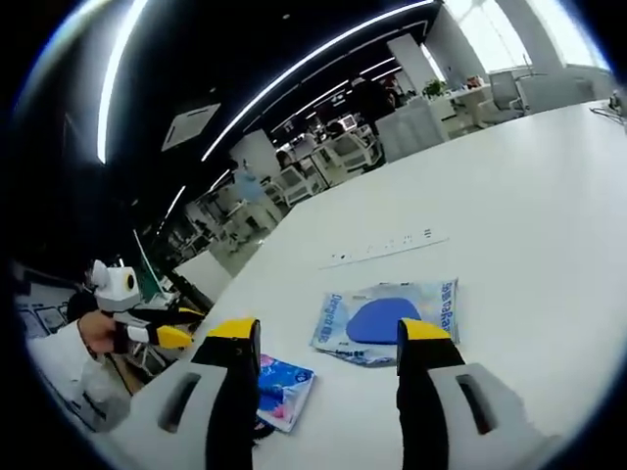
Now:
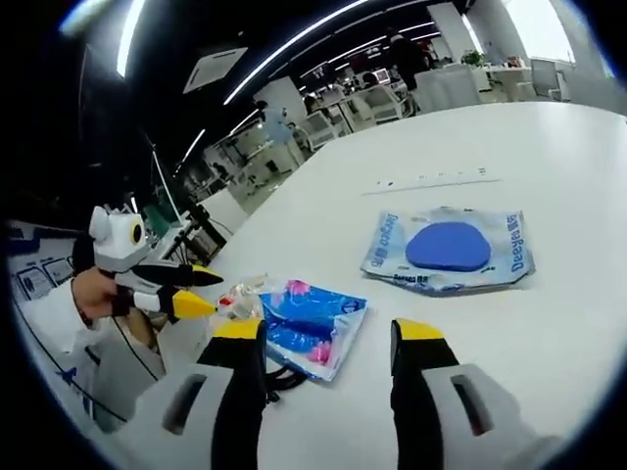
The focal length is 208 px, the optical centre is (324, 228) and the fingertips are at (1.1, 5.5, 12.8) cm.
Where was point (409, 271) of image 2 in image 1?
[348, 346]
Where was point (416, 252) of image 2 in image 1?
[355, 329]
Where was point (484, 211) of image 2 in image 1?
[420, 282]
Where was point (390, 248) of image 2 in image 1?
[334, 326]
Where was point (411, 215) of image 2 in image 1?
[353, 294]
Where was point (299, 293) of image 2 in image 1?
[264, 365]
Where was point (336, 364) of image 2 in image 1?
[291, 420]
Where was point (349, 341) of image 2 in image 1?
[301, 403]
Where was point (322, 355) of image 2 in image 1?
[280, 413]
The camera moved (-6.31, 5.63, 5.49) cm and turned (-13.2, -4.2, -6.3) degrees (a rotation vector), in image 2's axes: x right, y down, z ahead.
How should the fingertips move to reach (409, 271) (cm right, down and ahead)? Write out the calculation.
In image 1: (348, 346)
Lens distortion: too large to triangulate
Depth ≈ 22.8 cm
Right of the camera ≈ 10.2 cm
Down from the camera ≈ 5.2 cm
Offset = (right, down, depth) − fingertips = (10.2, 5.2, 22.8) − (1.1, 5.5, 12.8) = (9.1, -0.3, 10.0) cm
Would the fingertips close on that exact spot? no
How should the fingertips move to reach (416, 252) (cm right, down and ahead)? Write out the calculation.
In image 1: (355, 329)
Lens distortion: too large to triangulate
Depth ≈ 24.0 cm
Right of the camera ≈ 11.6 cm
Down from the camera ≈ 3.0 cm
Offset = (right, down, depth) − fingertips = (11.6, 3.0, 24.0) − (1.1, 5.5, 12.8) = (10.5, -2.5, 11.2) cm
Would the fingertips close on that exact spot? no
